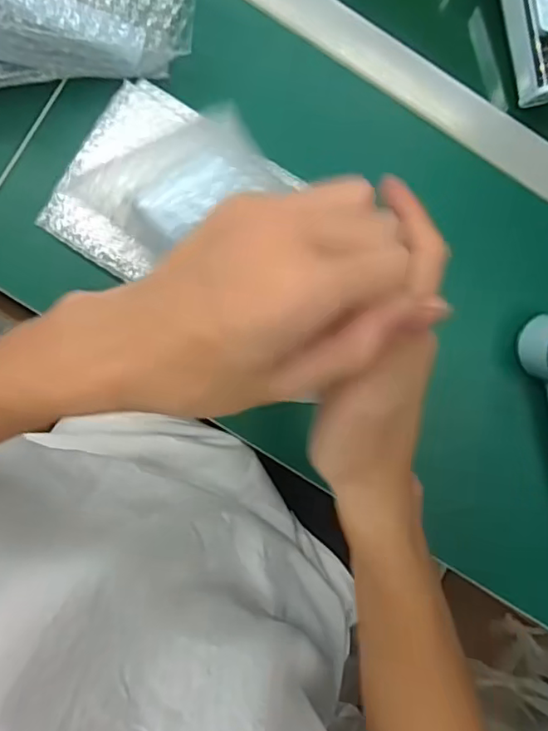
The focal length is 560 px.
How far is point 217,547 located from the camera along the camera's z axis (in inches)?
16.34

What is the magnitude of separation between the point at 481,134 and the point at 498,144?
1.6cm

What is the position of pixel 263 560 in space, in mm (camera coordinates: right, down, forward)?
(-9, 157, 457)

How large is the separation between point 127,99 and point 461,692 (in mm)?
440

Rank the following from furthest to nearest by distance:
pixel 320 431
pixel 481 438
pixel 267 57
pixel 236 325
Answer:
pixel 481 438 → pixel 267 57 → pixel 320 431 → pixel 236 325

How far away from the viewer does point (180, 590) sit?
35.2cm

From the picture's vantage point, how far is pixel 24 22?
35.2 centimetres

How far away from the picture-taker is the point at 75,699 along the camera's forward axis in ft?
0.747

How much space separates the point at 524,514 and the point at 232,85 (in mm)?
558

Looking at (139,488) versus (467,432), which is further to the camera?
(467,432)

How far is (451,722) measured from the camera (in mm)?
318

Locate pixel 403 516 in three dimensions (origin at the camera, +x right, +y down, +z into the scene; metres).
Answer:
(0.065, 0.075, 0.282)

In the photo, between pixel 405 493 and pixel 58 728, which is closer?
pixel 58 728

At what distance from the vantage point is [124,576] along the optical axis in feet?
1.006

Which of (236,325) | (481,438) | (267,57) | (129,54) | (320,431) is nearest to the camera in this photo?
(236,325)

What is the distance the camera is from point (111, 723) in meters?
0.230

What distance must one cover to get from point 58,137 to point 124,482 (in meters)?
0.279

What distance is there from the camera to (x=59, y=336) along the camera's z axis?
22.9 centimetres

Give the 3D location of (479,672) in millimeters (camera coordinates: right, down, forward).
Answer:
(301, 448, 834)

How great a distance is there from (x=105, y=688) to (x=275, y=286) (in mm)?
191

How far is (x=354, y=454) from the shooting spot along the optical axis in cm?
25.4

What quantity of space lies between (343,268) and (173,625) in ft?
0.757

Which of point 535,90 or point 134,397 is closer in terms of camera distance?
point 134,397
